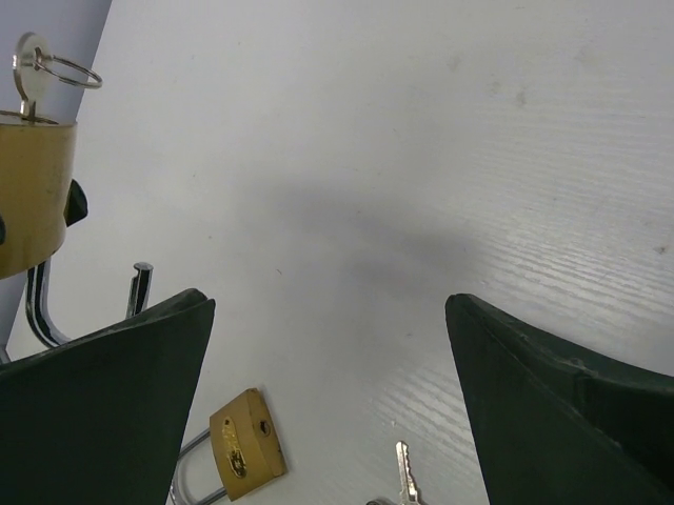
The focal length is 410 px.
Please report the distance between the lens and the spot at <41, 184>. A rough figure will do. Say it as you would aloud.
ten centimetres
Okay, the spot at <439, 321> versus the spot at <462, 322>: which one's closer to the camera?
the spot at <462, 322>
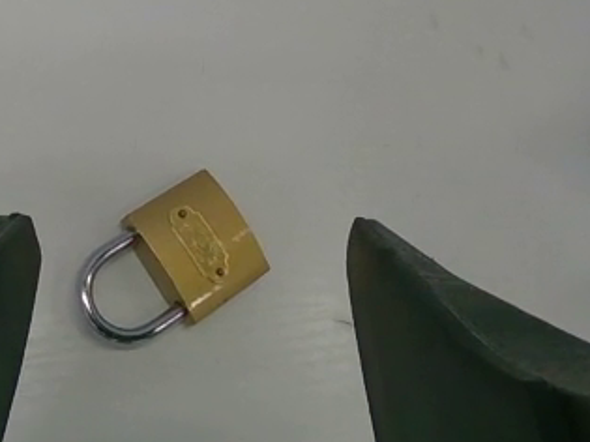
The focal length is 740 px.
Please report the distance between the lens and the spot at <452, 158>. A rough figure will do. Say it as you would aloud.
thirty-seven centimetres
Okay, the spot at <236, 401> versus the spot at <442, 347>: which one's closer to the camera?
the spot at <442, 347>
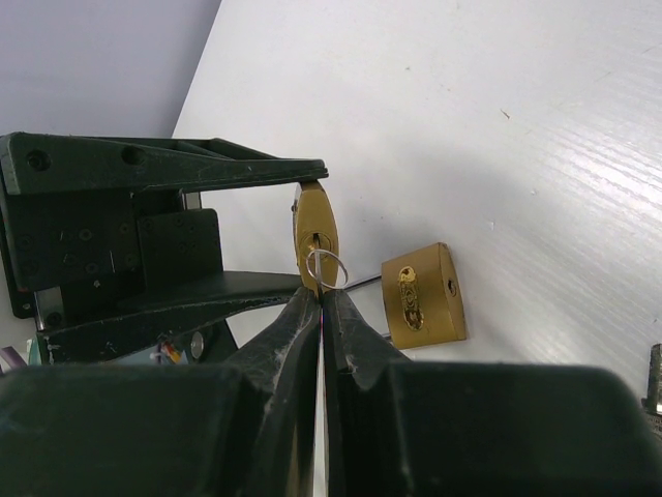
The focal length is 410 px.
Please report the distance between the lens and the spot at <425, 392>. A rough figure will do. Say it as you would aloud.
three centimetres
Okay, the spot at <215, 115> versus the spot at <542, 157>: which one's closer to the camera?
the spot at <542, 157>
